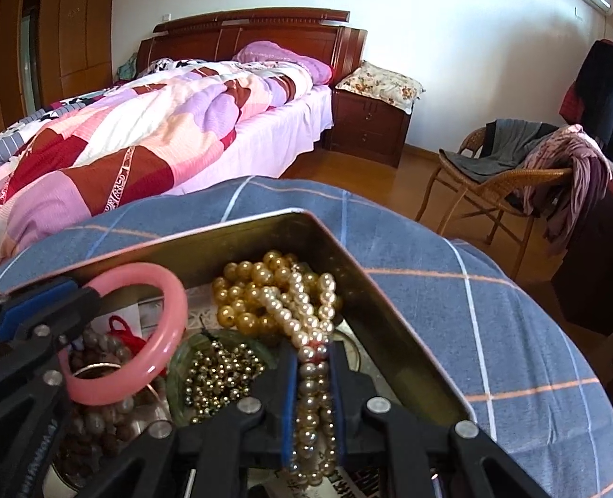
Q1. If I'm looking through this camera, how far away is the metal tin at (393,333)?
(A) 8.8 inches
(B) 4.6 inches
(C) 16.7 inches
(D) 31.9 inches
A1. (B) 4.6 inches

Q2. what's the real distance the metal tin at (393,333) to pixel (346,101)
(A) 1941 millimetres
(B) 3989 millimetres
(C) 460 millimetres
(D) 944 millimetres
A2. (A) 1941 millimetres

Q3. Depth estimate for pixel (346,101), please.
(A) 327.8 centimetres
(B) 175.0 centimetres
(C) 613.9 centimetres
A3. (B) 175.0 centimetres

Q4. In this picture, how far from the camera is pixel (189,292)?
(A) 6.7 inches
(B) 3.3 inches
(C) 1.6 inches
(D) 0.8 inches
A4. (A) 6.7 inches

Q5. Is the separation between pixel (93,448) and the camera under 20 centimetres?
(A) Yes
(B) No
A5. (A) Yes

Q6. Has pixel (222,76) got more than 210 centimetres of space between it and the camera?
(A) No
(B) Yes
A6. (A) No

